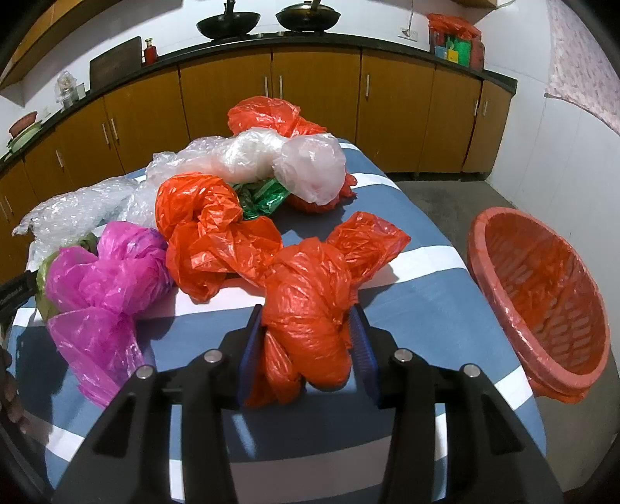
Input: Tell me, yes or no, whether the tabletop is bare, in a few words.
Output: No, bags are on it.
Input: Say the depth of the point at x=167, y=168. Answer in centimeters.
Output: 20.1 cm
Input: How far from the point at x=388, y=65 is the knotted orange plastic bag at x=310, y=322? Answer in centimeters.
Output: 115.5 cm
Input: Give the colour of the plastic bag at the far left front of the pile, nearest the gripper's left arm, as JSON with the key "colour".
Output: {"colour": "purple"}
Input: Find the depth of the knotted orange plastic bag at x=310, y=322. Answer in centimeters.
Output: 9.3 cm
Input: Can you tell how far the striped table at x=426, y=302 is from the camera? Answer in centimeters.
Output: 15.5 cm
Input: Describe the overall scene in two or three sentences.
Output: A black gripper reaches over a table with a striped cover, where several crumpled plastic bags in various colours are piled. A plastic basket with a bag lining stands to the right of the table. Behind it, a curved counter with wooden cabinets holds pans and other kitchen items.
